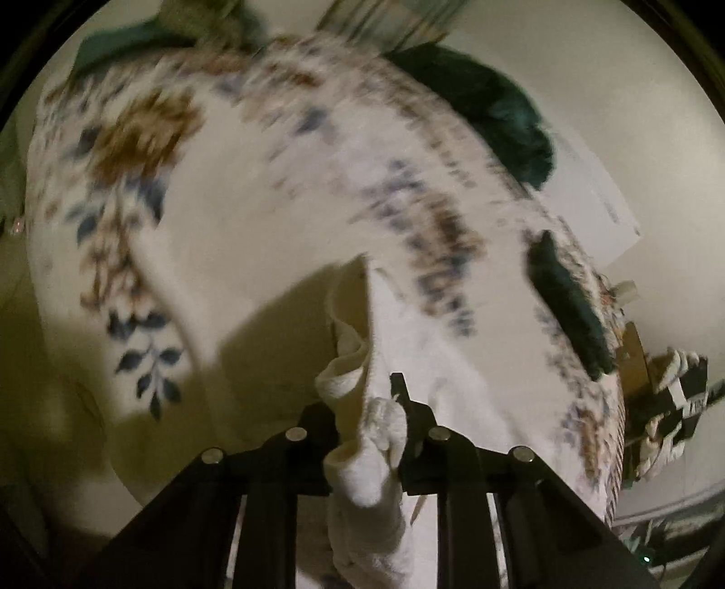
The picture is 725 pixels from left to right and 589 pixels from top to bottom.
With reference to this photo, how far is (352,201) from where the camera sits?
260 millimetres

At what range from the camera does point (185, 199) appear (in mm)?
174

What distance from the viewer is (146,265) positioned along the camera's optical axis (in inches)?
5.68

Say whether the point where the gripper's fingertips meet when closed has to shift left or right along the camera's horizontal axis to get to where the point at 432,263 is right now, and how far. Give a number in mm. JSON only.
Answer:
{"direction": "right", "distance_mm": 71}

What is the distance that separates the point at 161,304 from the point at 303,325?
0.329 ft

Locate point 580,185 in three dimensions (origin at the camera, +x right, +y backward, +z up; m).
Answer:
(1.381, -1.256, 0.763)

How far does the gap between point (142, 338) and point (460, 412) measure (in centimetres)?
24.6

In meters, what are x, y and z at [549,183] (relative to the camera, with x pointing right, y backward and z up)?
(1.183, -1.365, 0.780)

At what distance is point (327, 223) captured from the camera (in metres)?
0.232

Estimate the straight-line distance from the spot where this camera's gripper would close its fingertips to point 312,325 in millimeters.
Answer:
69

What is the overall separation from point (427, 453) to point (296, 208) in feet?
0.688

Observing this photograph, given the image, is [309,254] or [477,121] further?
[477,121]

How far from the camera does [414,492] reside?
0.065 meters

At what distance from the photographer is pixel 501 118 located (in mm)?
796

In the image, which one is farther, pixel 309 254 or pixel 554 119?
pixel 554 119

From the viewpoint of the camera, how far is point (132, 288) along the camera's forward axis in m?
0.137

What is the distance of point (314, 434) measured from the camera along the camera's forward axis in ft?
0.262

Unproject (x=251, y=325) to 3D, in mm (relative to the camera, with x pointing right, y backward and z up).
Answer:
(-74, -168, -14)

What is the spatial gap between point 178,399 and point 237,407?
0.039 m

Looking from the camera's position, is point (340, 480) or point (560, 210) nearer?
point (340, 480)

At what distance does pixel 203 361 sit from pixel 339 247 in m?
0.139

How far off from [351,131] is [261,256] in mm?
250

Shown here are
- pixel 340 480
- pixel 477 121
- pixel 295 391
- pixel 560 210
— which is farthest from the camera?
pixel 560 210

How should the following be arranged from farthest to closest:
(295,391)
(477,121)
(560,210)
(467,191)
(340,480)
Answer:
(560,210), (477,121), (467,191), (295,391), (340,480)

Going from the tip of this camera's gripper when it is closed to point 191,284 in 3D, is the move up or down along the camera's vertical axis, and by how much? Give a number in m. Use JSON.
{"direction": "up", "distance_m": 0.048}

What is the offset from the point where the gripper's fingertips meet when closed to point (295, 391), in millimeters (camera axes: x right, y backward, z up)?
(-43, -32, -19)

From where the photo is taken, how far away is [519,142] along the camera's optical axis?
83.8cm
